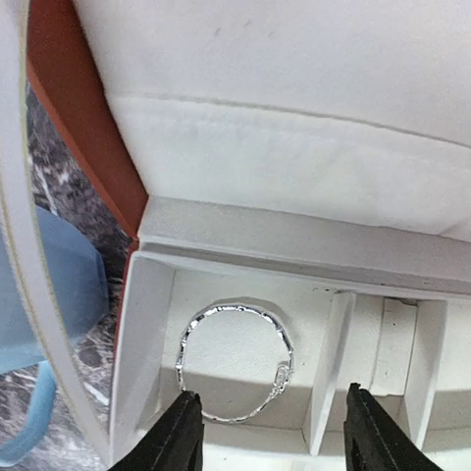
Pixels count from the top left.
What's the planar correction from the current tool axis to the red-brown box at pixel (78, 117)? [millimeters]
The gripper should go 52 mm left and 83 mm up.
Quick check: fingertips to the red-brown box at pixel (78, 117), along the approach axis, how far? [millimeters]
About 19 mm.
